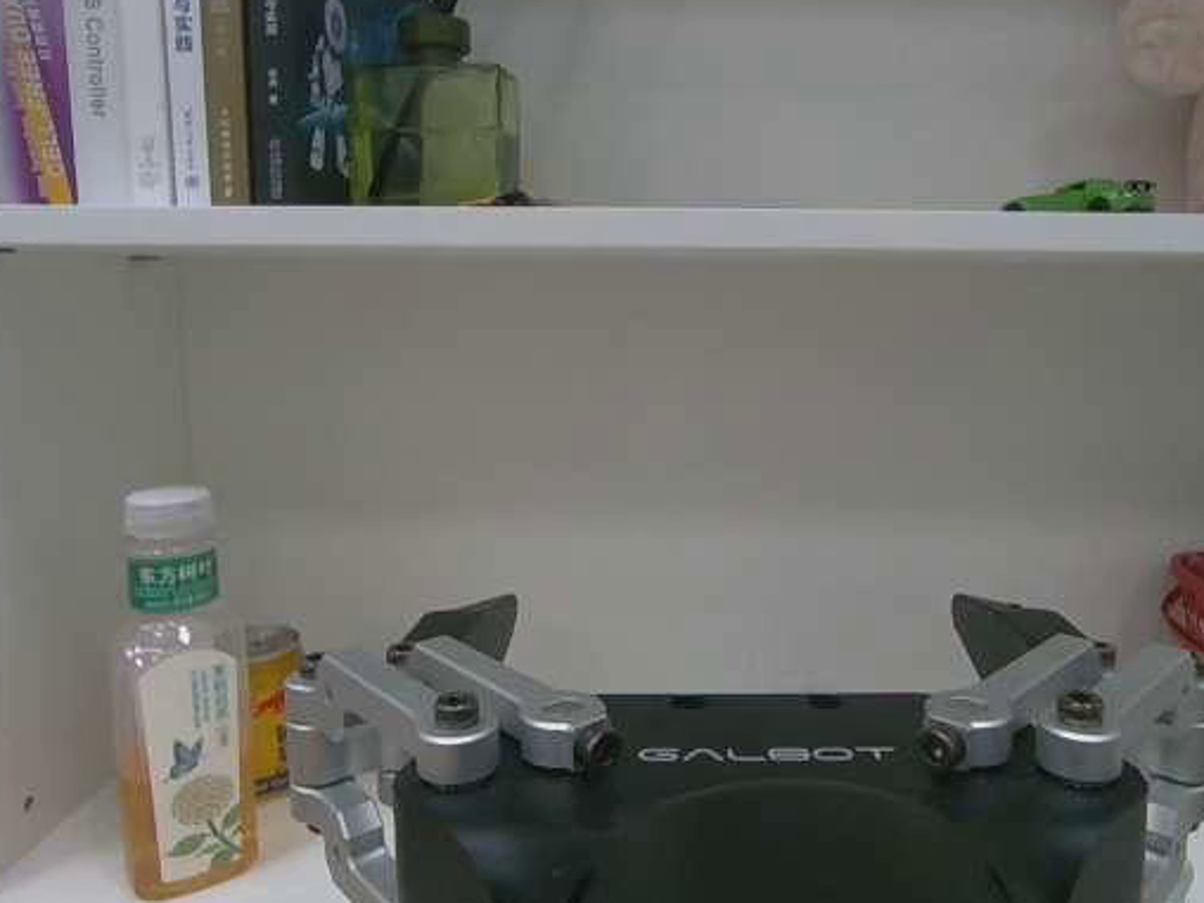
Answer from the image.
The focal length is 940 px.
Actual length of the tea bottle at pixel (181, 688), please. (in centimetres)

Roughly 20.7cm.

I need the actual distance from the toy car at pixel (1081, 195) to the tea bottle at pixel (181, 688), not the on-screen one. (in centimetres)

Roughly 53.3cm.

